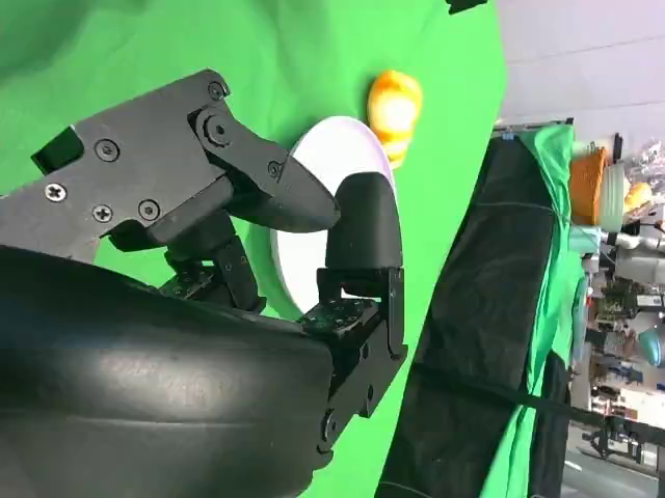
1. The spot at <396, 104> — depth (millimetres)? No need to be exact. Answer in a sentence.
The depth of the spot at <396, 104> is 424 millimeters.
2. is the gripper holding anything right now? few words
nothing visible between the fingers
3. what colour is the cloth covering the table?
bright green
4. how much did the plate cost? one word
unknown
